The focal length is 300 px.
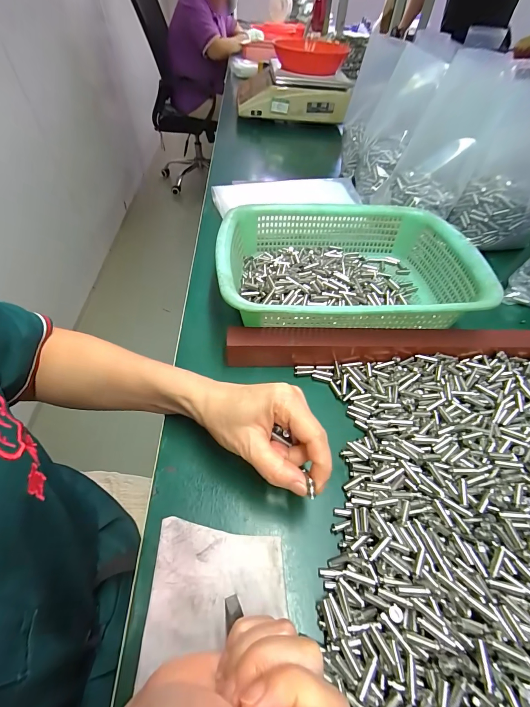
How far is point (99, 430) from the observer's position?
0.676 meters

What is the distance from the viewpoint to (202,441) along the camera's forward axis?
0.283m

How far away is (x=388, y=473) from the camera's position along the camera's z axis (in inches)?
9.85

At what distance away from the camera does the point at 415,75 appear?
522mm

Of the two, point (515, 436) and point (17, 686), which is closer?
point (17, 686)

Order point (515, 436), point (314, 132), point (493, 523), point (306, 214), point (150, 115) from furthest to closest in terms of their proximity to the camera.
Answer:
point (150, 115)
point (314, 132)
point (306, 214)
point (515, 436)
point (493, 523)

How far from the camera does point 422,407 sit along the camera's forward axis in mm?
301

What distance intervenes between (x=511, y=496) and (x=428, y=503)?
66 millimetres

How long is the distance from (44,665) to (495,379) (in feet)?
1.373

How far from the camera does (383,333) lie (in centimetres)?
33.1

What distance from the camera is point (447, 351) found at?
331 mm

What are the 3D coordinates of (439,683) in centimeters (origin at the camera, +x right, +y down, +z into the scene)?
(9.9, 18.8, 17.2)

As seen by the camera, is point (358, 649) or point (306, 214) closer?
point (358, 649)

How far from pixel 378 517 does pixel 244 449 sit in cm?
11.9

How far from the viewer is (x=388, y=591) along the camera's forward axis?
0.202 metres

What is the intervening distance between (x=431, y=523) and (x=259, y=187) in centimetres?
57.6

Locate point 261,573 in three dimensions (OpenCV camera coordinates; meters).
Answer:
(-0.002, 0.156, 0.215)

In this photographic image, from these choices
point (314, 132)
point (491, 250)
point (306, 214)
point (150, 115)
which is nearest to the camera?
point (306, 214)

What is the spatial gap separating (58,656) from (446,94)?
0.676 meters

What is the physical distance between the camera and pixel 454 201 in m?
0.486

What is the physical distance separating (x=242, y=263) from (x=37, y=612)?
0.388 metres

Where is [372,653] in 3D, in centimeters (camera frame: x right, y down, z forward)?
(6.6, 18.2, 18.4)

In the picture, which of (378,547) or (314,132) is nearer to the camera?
(378,547)
